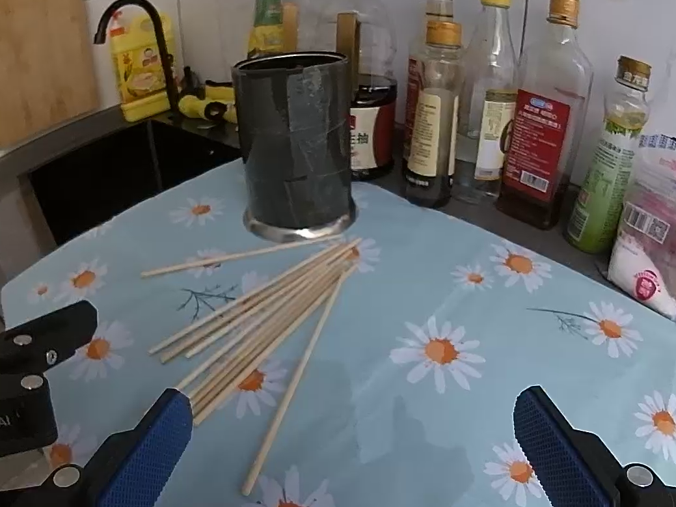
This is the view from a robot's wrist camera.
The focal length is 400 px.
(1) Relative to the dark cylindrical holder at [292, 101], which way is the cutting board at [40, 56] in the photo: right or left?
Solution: left
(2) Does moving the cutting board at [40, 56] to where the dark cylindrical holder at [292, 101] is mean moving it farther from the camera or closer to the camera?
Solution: closer
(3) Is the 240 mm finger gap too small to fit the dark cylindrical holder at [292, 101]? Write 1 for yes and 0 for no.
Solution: 0
